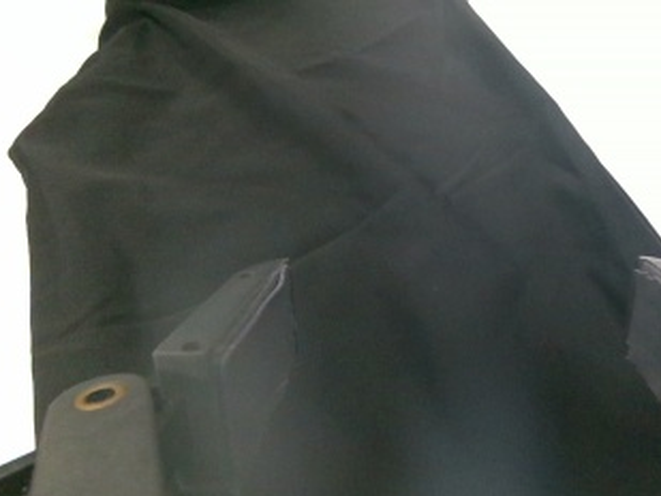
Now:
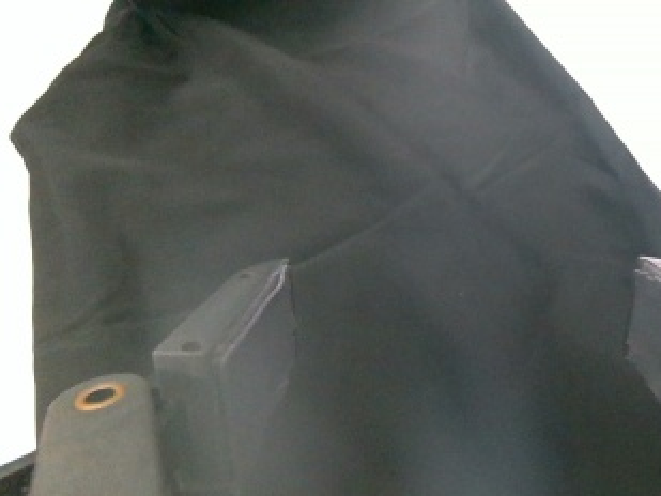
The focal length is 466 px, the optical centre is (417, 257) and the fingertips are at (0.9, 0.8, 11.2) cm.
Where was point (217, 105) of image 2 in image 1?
[207, 119]
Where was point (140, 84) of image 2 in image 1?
[133, 101]
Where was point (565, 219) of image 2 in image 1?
[534, 218]
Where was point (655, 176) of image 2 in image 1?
[618, 176]
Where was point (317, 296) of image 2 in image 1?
[300, 296]
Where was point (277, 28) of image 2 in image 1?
[263, 45]
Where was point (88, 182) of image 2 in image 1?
[84, 194]
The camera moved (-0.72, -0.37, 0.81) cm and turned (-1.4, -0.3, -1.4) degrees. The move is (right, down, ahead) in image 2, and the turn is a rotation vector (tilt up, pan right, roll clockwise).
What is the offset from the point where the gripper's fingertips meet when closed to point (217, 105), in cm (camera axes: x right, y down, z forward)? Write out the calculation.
In image 1: (207, 119)
Lens distortion: small
With the camera's turn undone = (207, 119) rotated by (1.4, 0.3, 1.4) degrees = (212, 102)
Shift in x = 212 − 217 = -5 px, too small to triangulate
Depth ≈ 19.9 cm
Right of the camera = (x − centre x) × depth ÷ focal length = (217 − 417) × 19.9 ÷ 466 = -8.5 cm
Down from the camera = (y − centre y) × depth ÷ focal length = (105 − 257) × 19.9 ÷ 466 = -6.5 cm
Offset = (right, down, depth) − fingertips = (-8.5, -6.5, 19.9) − (0.9, 0.8, 11.2) = (-9.4, -7.3, 8.7) cm
Between the fingers? no
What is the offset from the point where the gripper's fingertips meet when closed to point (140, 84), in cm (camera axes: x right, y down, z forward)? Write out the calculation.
In image 1: (133, 101)
Lens distortion: small
With the camera's turn undone = (133, 101) rotated by (1.4, 0.3, 1.4) degrees = (138, 82)
Shift in x = 138 − 140 = -2 px, too small to triangulate
Depth ≈ 21.3 cm
Right of the camera ≈ -12.8 cm
Down from the camera ≈ -8.0 cm
Offset = (right, down, depth) − fingertips = (-12.8, -8.0, 21.3) − (0.9, 0.8, 11.2) = (-13.7, -8.8, 10.1) cm
Between the fingers? no
